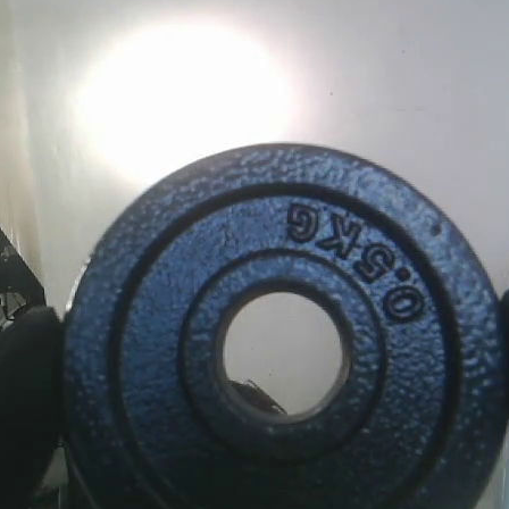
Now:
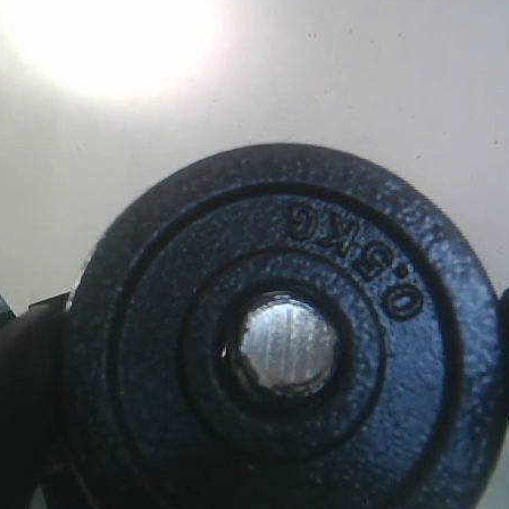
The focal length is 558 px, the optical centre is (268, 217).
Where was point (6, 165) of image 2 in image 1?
[80, 260]
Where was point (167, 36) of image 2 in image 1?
[182, 148]
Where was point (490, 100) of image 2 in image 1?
hidden
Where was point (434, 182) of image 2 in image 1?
hidden
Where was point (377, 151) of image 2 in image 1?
hidden
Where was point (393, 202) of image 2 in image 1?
moved
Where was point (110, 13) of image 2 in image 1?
[144, 130]
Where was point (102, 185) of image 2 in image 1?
hidden
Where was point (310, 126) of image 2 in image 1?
hidden
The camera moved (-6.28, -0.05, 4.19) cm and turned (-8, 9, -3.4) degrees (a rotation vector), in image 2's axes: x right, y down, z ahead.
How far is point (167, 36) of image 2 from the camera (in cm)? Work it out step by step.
Match in image 1: (182, 148)
Lens distortion: small
With the camera's turn undone = (182, 148) rotated by (8, -9, 3.4) degrees = (92, 55)
Disparity in x = 92 − 167 = -75 px
Pixels from centre = 92 − 268 = -176 px
Depth = (focal length × move right − pixels from centre × move ahead) ÷ disparity = (558 × (-6.28) − (-176) × 4.19) ÷ (-75) = (-3504.24 − (-737.44)) ÷ (-75) = -2766.8 ÷ (-75) = 36.9 cm
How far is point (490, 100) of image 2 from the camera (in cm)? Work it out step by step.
Match in image 1: hidden, so can't triangulate
Depth by eye ≈ 20.3 cm
